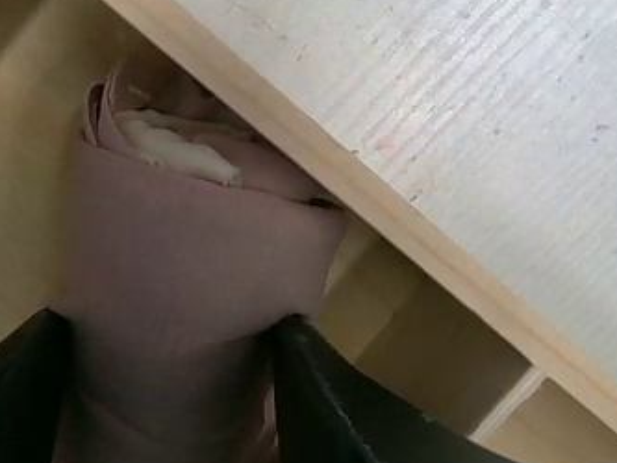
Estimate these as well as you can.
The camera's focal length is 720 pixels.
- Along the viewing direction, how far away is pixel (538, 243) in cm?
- Roughly 17.6 cm
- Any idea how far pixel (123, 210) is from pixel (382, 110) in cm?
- Roughly 6.6 cm
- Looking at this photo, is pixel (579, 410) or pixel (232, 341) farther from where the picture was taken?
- Pixel (579, 410)
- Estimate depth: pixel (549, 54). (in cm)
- Roughly 16.2 cm
